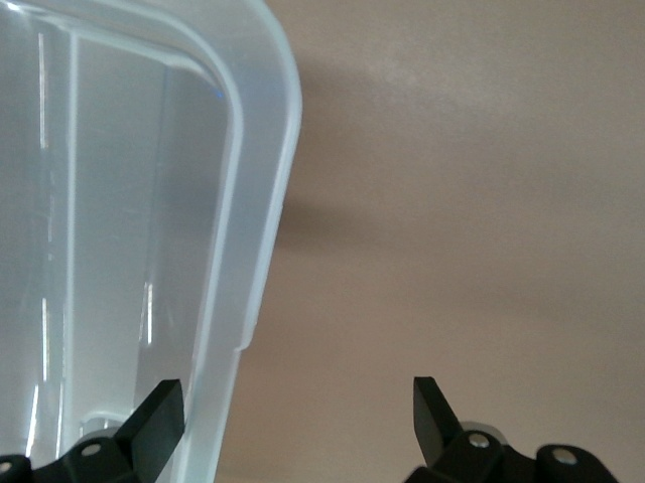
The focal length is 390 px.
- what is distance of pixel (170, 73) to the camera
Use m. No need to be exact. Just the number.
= 0.24
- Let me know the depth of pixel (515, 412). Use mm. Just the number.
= 381
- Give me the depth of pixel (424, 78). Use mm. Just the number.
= 265
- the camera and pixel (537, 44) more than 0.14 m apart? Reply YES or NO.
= YES.
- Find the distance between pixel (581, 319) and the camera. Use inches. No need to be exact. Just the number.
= 13
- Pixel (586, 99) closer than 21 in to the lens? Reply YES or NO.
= YES.
